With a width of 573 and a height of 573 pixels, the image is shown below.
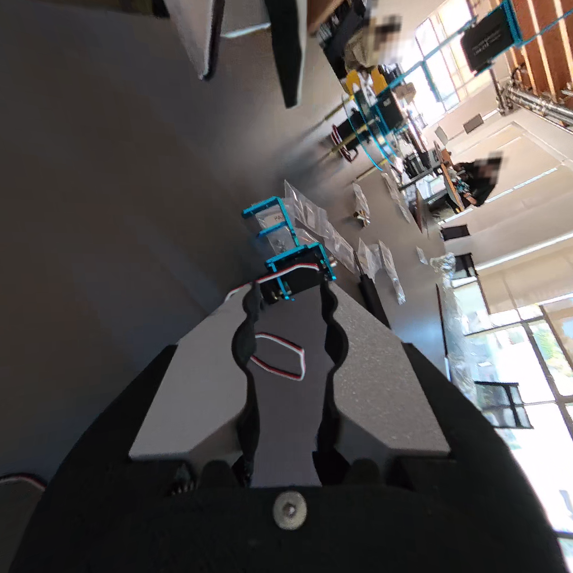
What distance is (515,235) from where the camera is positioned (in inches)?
186.93

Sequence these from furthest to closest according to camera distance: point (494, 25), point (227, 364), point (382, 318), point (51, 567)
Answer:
point (494, 25) > point (382, 318) > point (227, 364) > point (51, 567)

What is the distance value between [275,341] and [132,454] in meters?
0.137

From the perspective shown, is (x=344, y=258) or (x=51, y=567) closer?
(x=51, y=567)

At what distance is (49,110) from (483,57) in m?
0.448

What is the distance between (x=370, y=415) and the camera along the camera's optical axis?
0.068 meters

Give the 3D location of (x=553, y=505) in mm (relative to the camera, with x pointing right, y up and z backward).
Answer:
(2378, -1950, -2342)

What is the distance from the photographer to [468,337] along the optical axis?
4.199 meters

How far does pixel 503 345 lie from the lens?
3759 millimetres

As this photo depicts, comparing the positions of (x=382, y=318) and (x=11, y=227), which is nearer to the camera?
(x=11, y=227)

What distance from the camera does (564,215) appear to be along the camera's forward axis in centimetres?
437.4

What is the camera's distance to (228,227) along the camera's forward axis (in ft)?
0.679

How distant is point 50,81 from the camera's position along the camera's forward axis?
0.494 ft

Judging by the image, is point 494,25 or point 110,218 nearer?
point 110,218

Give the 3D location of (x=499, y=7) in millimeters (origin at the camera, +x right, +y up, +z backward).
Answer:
(236, 305, -337)

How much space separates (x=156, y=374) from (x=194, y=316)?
0.077 meters

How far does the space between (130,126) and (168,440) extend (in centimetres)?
17.9

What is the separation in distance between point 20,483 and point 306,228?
258mm

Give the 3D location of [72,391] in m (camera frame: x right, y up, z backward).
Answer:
(-0.078, -0.039, -0.105)

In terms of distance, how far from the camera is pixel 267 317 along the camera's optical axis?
0.200 meters

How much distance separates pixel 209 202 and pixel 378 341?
0.508 ft

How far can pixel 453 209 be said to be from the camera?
4.118 m

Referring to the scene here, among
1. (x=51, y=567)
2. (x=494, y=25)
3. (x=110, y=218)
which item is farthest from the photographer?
(x=494, y=25)
